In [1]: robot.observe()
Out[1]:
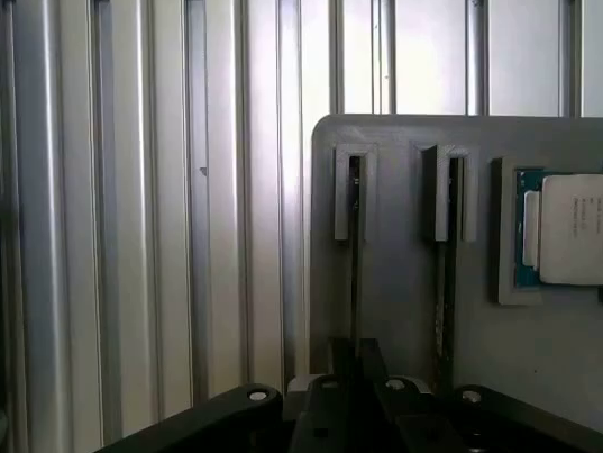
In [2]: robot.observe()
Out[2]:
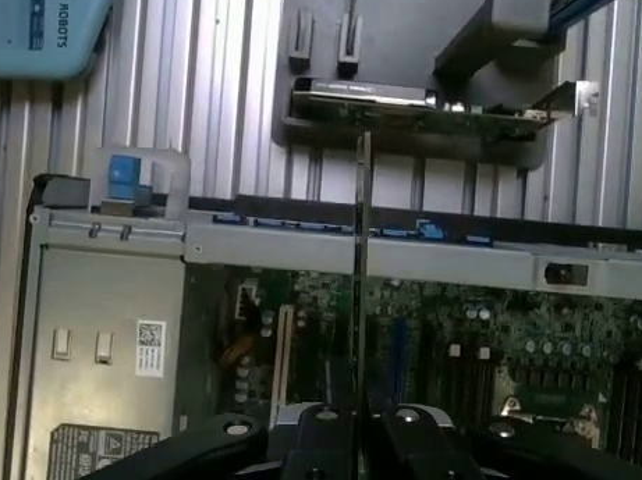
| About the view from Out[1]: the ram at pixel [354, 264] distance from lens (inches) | 7 |
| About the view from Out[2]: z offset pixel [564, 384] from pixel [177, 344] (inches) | 6 |
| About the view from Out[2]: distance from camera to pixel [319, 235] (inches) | 10 |
